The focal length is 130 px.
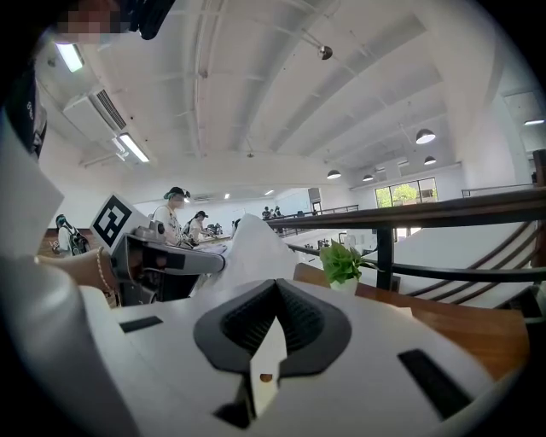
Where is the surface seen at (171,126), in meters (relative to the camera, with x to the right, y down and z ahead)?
(-2.424, -2.117, 2.142)

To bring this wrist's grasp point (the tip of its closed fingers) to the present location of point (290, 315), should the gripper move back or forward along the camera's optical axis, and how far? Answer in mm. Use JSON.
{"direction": "back", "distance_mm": 24}

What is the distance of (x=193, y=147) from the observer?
3.06 m

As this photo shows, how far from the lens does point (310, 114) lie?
2730mm

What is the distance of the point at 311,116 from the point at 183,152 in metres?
3.82

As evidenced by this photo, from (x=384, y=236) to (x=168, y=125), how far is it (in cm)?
395.8

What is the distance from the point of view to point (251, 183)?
13.679 ft

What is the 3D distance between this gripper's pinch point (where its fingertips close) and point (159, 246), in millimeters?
139

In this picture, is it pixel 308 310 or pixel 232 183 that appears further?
pixel 232 183

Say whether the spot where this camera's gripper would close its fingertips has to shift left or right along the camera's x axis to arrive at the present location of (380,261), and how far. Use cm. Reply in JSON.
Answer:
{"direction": "right", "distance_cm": 42.1}

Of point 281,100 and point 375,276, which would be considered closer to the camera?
point 375,276

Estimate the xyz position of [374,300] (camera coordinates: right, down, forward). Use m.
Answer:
(0.322, 0.269, 0.319)

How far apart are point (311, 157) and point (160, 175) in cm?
544.5

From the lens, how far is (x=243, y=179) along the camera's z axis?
4088 millimetres

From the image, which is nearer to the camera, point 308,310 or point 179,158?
point 308,310

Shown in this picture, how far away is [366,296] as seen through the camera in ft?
1.14

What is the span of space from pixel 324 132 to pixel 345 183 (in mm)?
2744

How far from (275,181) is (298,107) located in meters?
2.38

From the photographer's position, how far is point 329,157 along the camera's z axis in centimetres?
475.4

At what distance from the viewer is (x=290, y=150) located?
4306 mm

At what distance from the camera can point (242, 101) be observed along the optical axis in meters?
2.20

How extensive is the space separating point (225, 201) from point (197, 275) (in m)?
5.02

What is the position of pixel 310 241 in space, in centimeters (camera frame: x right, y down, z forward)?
(135.7, 92.5, 479.8)

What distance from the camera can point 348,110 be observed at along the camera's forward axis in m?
2.52

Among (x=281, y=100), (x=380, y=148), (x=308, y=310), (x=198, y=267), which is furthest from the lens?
(x=380, y=148)

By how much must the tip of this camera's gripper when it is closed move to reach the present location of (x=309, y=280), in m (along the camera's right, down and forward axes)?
(0.164, 0.238, 0.449)

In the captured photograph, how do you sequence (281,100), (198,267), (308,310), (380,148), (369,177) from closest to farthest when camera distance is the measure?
1. (308,310)
2. (198,267)
3. (281,100)
4. (380,148)
5. (369,177)
